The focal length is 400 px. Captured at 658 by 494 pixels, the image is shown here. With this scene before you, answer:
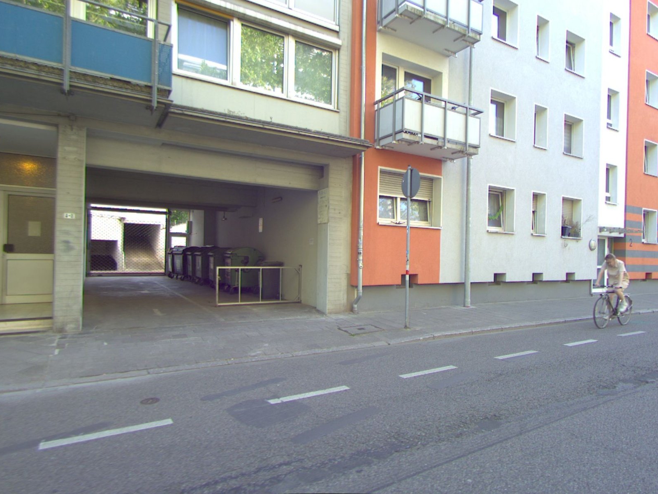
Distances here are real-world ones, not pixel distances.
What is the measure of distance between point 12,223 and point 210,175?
4189mm

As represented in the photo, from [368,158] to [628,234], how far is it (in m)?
13.0

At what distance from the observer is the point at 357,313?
925 cm

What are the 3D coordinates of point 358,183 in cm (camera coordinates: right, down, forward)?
(68, -142, 943)

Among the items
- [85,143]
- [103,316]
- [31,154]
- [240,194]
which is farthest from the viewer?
[240,194]

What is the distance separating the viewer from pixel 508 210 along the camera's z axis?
1264 cm

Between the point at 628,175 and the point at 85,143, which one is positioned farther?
the point at 628,175

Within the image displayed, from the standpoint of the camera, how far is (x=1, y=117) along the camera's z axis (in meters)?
6.58

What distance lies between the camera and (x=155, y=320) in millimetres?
7746

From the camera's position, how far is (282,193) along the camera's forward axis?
12.0 meters

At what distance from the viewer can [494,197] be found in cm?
1304

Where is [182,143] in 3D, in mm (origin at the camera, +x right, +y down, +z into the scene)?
(-2936, -1994, 8155)

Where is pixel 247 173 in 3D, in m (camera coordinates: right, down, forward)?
(-1.81, -1.56, 8.99)

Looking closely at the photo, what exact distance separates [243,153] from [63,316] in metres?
4.51

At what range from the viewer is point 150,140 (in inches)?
312

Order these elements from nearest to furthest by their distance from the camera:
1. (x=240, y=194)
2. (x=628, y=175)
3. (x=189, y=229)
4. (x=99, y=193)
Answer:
(x=99, y=193)
(x=240, y=194)
(x=628, y=175)
(x=189, y=229)

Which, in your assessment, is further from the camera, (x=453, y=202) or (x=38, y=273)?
(x=453, y=202)

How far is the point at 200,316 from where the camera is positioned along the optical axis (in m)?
8.24

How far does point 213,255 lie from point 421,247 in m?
7.11

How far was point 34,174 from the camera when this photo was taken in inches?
339

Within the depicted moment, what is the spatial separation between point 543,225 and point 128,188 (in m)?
13.1

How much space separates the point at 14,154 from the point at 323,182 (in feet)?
21.4

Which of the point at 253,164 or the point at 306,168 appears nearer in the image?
the point at 253,164
